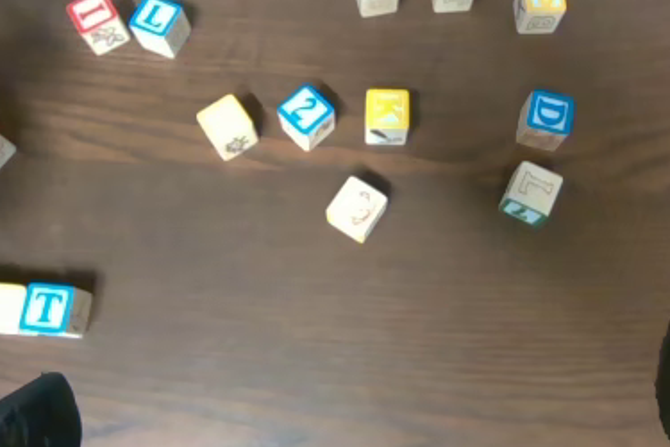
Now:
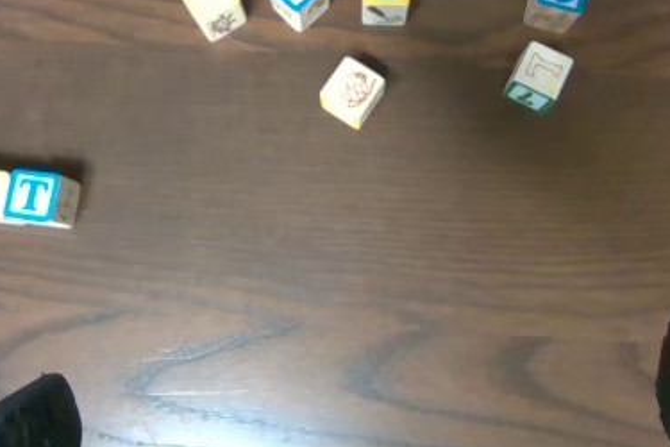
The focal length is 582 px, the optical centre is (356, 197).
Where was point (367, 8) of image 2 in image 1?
[370, 130]
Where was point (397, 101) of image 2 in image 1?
[399, 215]
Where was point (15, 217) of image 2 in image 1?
[29, 329]
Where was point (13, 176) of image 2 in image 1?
[29, 289]
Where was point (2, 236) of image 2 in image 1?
[17, 348]
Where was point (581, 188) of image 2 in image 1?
[577, 299]
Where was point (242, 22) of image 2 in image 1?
[253, 142]
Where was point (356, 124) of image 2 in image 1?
[361, 238]
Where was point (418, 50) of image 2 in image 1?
[418, 168]
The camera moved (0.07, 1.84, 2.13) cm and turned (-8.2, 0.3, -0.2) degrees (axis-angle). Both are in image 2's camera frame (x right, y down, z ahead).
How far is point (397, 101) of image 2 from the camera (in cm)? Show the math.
Match in image 1: (399, 215)
Lens distortion: small
Corrected for the turn = (399, 215) rotated by (8.2, -0.3, 0.2) degrees = (396, 132)
Parallax in y = 132 - 101 = 31 px
Pixels from centre = 132 - 197 = -65 px
Depth = (focal length · move down - pixels from centre · move ahead) / parallax = (582 · 1.84 - (-65) · 2.13) / 31 = (1070.88 - (-138.45)) / 31 = 1209.33 / 31 = 39.0 cm
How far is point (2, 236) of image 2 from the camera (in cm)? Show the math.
Match in image 1: (17, 348)
Lens distortion: small
Corrected for the turn = (17, 348) rotated by (8.2, -0.3, 0.2) degrees = (21, 261)
Parallax in y = 261 - 236 = 25 px
Pixels from centre = 261 - 197 = 64 px
Depth = (focal length · move down - pixels from centre · move ahead) / parallax = (582 · 1.84 - 64 · 2.13) / 25 = (1070.88 - 136.32) / 25 = 934.56 / 25 = 37.4 cm
